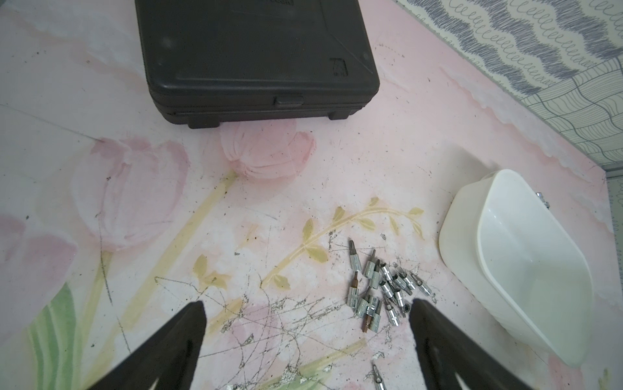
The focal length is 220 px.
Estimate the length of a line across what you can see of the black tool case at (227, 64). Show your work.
Real size ≈ 21.9 cm
Edge pixels: (144, 64), (374, 64)
Size in the image = 374 − 144 = 230 px
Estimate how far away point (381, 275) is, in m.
0.27
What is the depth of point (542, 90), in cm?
48.9
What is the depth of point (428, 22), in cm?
43.0
